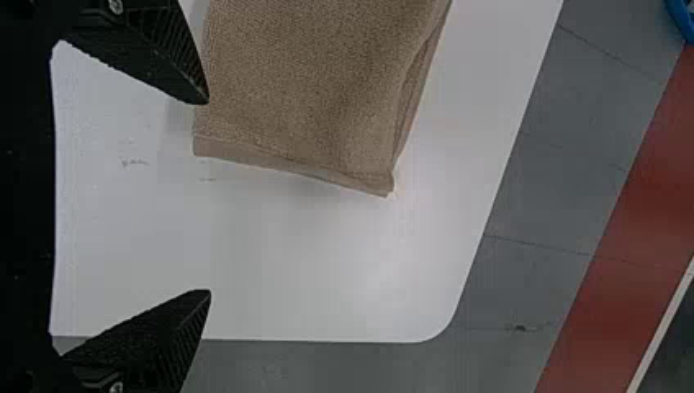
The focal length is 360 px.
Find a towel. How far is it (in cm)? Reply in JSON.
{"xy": [316, 64], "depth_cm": 26.1}
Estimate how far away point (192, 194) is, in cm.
26.1
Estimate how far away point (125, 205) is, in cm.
24.8
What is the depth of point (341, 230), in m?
0.310
